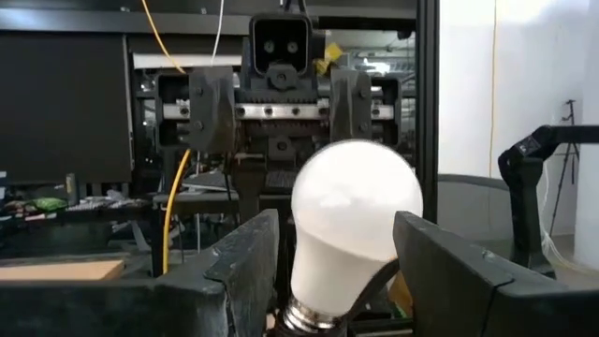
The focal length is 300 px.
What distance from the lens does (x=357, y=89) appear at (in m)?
0.204

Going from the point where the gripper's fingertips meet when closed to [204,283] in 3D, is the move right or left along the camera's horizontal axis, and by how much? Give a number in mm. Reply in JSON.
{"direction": "left", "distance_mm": 29}

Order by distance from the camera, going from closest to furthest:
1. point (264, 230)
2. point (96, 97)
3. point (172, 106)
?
point (264, 230) < point (172, 106) < point (96, 97)

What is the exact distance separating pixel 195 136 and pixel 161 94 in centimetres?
4.4

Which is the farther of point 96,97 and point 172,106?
point 96,97

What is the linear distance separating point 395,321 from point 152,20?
309.7cm

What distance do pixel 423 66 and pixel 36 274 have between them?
1.179 metres

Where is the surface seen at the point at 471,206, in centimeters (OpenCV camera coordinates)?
(68.0, 14.1, 121.0)

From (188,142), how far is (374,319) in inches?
26.76

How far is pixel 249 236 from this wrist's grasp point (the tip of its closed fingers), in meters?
0.038

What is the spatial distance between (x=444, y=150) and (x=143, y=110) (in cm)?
288.8

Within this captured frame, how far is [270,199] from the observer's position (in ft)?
3.106

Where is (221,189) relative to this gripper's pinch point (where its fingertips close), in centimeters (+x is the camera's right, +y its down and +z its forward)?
(-27.5, 4.0, 88.4)

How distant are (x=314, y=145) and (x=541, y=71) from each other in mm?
3248

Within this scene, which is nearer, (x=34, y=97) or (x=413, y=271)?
(x=413, y=271)

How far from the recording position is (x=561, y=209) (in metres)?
2.966

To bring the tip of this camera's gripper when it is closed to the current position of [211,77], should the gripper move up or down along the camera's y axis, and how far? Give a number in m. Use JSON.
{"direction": "up", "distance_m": 0.079}

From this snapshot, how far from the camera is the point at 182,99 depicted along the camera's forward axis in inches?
8.33

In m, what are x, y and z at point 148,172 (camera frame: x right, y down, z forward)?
(-1.586, 0.013, 3.105)

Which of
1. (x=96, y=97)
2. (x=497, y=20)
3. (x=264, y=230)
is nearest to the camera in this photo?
(x=264, y=230)

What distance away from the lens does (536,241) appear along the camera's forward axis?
25.62 inches

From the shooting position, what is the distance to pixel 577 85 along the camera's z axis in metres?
2.621

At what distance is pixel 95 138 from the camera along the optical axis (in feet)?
9.575

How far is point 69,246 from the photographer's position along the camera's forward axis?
9.067ft

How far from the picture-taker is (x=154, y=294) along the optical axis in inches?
1.37

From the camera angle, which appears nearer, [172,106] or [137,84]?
[172,106]

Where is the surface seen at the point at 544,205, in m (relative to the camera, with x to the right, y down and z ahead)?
(2.426, 0.341, 3.000)
